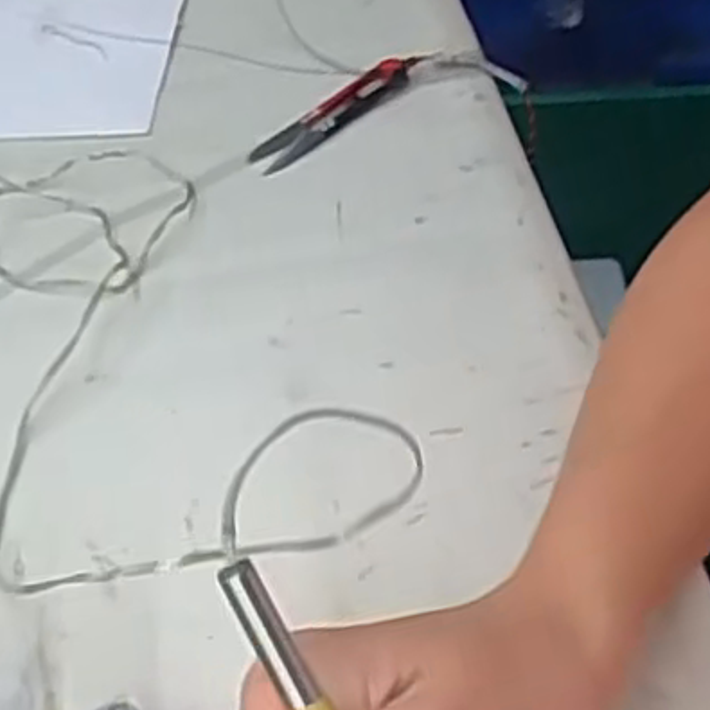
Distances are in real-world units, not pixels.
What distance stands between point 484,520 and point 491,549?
0.034ft

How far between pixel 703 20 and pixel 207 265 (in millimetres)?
963

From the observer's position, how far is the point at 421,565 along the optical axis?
16.05 inches

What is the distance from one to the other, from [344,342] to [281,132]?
0.159m

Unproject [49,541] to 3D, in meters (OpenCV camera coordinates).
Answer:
(-0.110, 0.067, 0.416)

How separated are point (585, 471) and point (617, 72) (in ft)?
3.403

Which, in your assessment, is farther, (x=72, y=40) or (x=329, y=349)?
(x=72, y=40)

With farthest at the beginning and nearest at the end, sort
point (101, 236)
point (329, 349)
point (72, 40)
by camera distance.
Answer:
point (72, 40) → point (101, 236) → point (329, 349)

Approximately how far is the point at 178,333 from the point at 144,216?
8.6 centimetres

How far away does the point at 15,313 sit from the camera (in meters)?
0.512

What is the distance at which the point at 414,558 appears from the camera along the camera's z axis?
1.338 ft

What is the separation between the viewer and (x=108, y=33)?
69.2 cm

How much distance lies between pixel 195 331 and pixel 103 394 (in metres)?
0.050

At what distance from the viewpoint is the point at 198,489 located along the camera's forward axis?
1.417 ft

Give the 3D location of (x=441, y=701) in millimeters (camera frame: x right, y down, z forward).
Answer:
(20, 80, 275)

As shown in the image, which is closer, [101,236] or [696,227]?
[696,227]

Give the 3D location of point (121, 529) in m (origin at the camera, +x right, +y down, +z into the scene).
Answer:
(-0.085, 0.063, 0.421)

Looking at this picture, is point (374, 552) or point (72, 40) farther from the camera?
point (72, 40)

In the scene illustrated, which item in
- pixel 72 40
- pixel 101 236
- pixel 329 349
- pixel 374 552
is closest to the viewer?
pixel 374 552

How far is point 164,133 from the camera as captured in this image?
602 mm

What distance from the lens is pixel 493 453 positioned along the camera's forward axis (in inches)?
17.06

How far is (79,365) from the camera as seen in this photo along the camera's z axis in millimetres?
475

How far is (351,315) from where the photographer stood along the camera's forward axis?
1.615 feet
